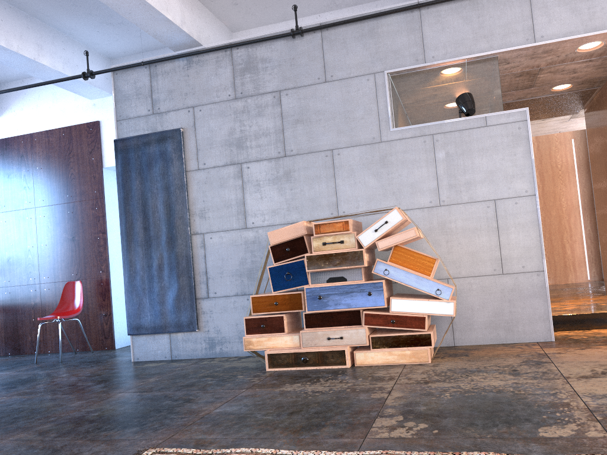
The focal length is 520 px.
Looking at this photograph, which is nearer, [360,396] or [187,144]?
[360,396]

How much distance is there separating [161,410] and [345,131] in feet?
10.3

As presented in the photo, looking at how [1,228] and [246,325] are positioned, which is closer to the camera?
[246,325]

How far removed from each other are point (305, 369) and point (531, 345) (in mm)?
1989

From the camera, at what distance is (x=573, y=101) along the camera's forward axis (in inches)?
269

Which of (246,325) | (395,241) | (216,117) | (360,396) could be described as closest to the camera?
(360,396)

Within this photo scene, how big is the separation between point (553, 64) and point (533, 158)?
1.31m

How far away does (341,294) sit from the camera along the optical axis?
14.7 feet

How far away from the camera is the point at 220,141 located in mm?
5636

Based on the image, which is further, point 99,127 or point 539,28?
point 99,127

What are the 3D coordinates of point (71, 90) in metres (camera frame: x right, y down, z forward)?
(-3.35, -1.95, 6.91)

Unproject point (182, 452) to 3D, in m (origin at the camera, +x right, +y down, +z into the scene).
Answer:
(-0.69, 1.03, 2.53)

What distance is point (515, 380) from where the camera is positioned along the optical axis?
11.3 ft

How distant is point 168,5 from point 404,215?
3.18 meters

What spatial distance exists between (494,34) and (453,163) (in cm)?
125

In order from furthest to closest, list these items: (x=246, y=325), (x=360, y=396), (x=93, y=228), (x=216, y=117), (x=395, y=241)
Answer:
(x=93, y=228)
(x=216, y=117)
(x=246, y=325)
(x=395, y=241)
(x=360, y=396)

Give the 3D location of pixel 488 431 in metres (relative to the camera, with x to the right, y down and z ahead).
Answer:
(0.78, 0.92, 2.53)

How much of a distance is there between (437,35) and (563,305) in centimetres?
330

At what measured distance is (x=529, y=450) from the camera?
2238mm

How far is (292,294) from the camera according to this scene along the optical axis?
184 inches

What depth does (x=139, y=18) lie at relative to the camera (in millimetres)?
5176

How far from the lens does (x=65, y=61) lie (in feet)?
20.9

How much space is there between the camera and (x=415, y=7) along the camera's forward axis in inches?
198
